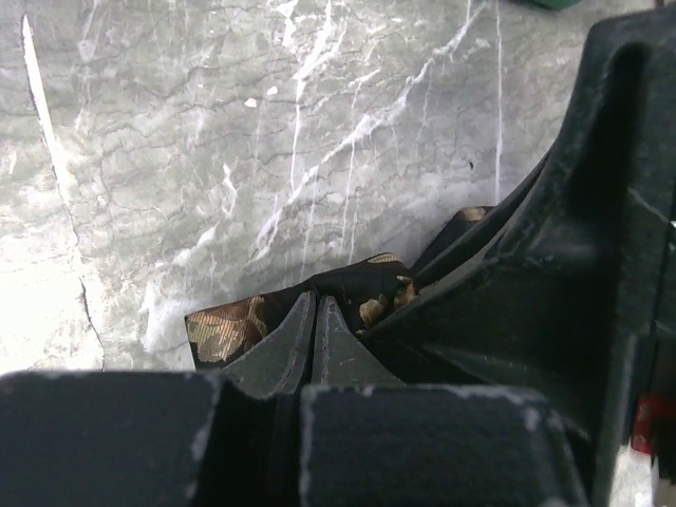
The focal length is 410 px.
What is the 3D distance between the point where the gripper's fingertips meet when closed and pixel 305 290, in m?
0.007

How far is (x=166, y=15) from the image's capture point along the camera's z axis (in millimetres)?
152

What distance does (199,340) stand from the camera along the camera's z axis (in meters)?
0.133

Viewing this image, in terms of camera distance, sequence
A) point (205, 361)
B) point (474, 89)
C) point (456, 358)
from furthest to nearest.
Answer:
1. point (474, 89)
2. point (205, 361)
3. point (456, 358)

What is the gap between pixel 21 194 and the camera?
0.128 metres

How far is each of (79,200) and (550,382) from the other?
0.146 m

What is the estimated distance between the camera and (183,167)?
0.148 metres

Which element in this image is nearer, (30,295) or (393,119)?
(30,295)

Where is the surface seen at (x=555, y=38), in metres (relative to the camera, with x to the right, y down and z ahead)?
(0.127, -0.127, 0.238)

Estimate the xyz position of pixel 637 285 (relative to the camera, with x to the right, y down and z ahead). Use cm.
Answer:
(4.8, 0.5, 6.5)

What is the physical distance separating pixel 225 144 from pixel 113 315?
7.2 cm

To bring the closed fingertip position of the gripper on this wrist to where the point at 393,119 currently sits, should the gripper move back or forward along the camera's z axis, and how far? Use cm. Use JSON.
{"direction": "forward", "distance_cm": 3.7}

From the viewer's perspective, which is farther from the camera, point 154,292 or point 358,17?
point 358,17

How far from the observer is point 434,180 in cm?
19.2

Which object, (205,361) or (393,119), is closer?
(205,361)

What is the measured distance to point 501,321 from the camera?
3.69 inches

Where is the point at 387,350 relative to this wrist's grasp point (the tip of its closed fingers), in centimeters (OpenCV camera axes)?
(2.1, 1.1, -2.2)

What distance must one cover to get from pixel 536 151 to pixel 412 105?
0.078 meters

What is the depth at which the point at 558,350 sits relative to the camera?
0.087 m

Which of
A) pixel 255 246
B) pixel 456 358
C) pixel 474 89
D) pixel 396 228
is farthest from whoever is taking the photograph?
pixel 474 89

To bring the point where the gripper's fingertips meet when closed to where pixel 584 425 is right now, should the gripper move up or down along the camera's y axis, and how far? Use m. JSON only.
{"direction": "down", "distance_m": 0.017}

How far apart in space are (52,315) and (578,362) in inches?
5.71

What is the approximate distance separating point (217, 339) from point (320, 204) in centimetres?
6.8

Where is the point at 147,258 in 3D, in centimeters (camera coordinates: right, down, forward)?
(-6.4, 0.1, 14.0)

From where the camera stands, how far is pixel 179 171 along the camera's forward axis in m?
0.148

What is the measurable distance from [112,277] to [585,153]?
0.444 ft

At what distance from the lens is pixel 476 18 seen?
8.47 inches
